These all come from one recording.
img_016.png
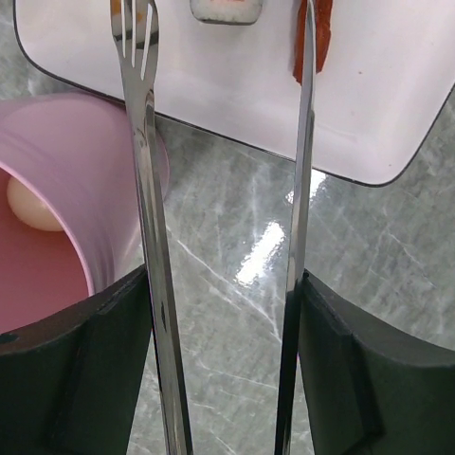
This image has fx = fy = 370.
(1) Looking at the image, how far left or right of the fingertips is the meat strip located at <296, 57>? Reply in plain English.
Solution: The lateral shift required before the jaws line up with the meat strip located at <296, 57> is 4 centimeters to the right.
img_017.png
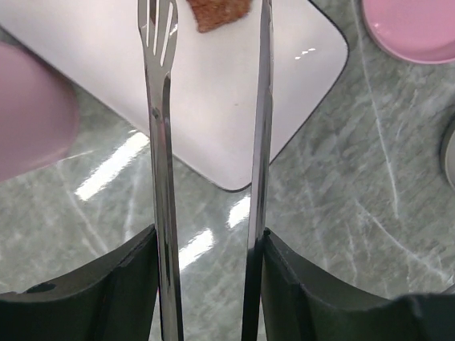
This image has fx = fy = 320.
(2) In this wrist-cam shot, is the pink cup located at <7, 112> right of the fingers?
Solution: No.
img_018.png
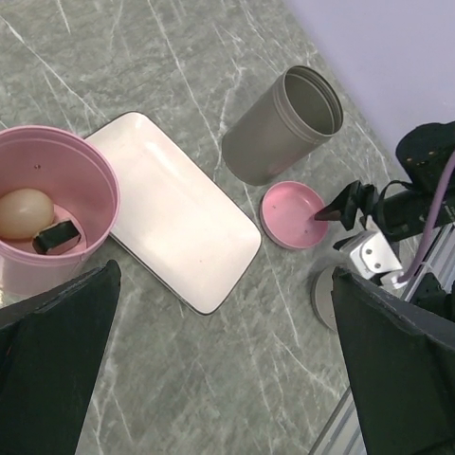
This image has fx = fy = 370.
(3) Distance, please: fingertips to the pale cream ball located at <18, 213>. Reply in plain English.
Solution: The separation between the fingertips and the pale cream ball located at <18, 213> measures 29 centimeters.
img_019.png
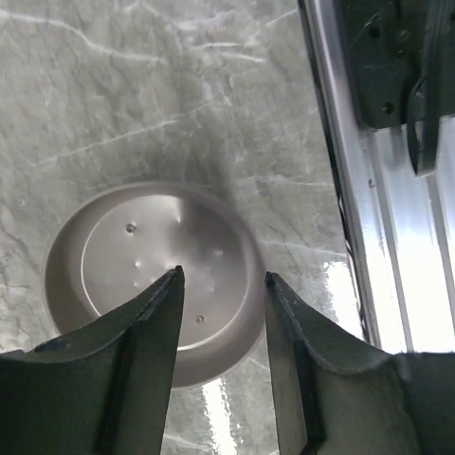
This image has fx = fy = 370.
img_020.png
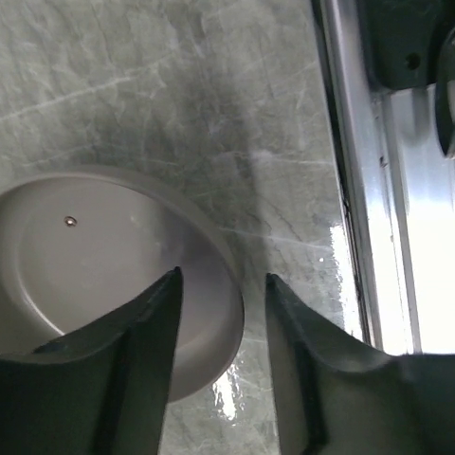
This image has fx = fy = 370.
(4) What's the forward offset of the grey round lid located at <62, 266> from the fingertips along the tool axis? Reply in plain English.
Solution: Along the tool axis, the grey round lid located at <62, 266> sits beyond the tool tip by 1 centimeter.
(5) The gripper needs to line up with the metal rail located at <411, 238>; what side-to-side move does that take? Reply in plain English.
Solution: Lining my fingers up with the metal rail located at <411, 238> takes a sideways move of 8 centimeters to the right.
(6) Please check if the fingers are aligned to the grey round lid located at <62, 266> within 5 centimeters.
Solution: No.
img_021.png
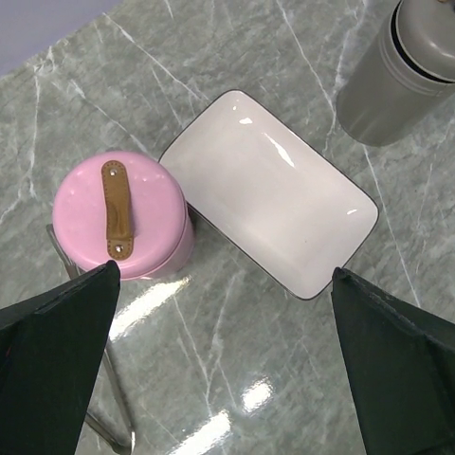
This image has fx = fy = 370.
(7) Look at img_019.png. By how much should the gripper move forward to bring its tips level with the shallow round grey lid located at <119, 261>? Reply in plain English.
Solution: The approach depth from the fingertips to the shallow round grey lid located at <119, 261> is about 4 centimeters.
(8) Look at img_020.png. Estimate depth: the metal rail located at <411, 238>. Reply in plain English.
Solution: The z-distance from the camera to the metal rail located at <411, 238> is 17 centimeters.
